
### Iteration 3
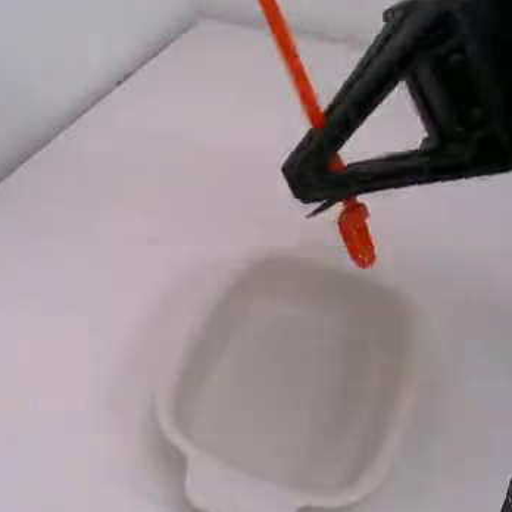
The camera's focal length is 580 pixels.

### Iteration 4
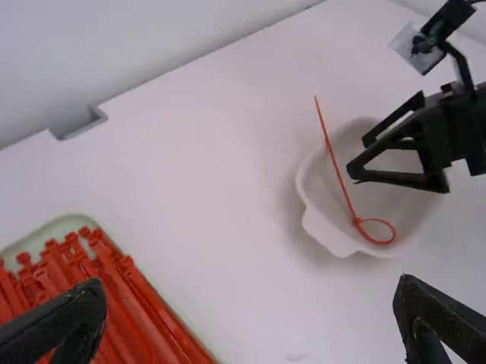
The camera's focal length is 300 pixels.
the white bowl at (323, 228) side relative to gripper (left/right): right
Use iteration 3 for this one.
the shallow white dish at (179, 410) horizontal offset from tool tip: 2.6cm left
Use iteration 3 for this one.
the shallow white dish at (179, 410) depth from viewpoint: 36.5cm
